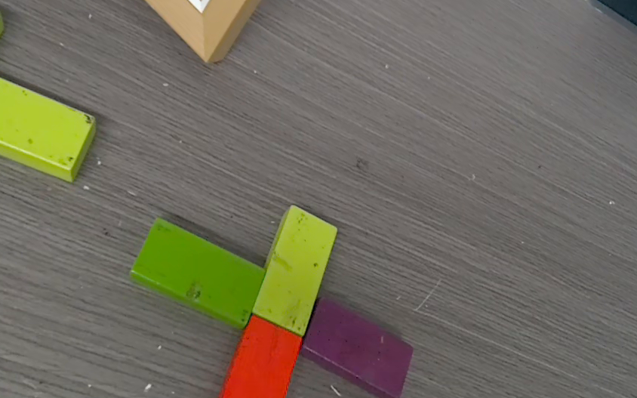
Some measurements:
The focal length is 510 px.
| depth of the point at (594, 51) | 17.4 in |
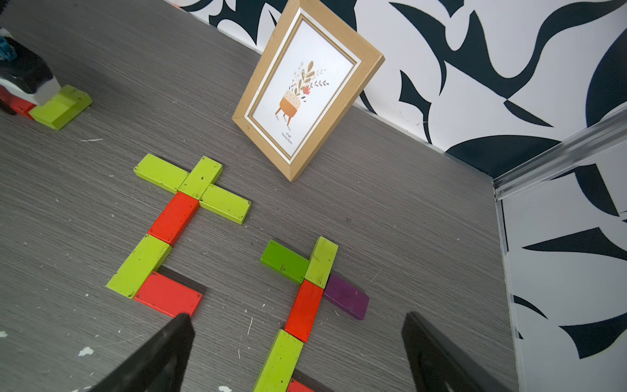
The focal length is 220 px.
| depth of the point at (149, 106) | 13.8 in |
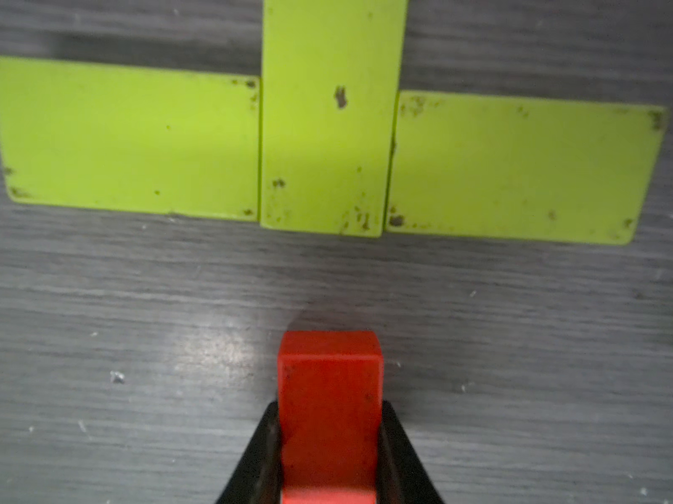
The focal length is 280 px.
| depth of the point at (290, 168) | 2.6 in |
